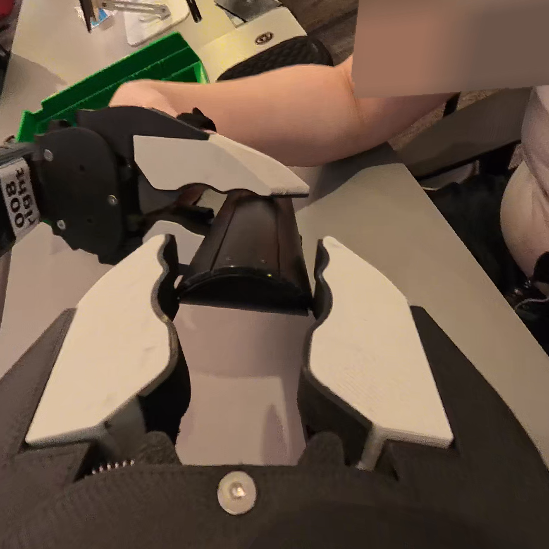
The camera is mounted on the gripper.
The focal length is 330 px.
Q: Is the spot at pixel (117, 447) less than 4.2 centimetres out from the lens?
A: no
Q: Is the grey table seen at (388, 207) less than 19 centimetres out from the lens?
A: no
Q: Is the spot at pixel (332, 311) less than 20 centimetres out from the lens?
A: yes
